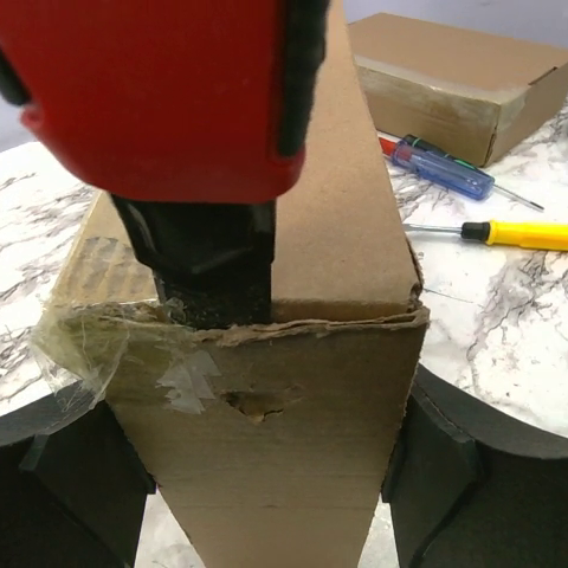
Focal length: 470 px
How far away along the pointing direction is the blue screwdriver at 413,154 from the gripper fingertips?
Answer: 0.295 meters.
how far is the hand from the yellow-handled screwdriver at 527,236 at the finger tips
Answer: 0.278 meters.
Is the box at 469,91 left or right of the gripper, and by how much?
Answer: Right: 0.170 meters.
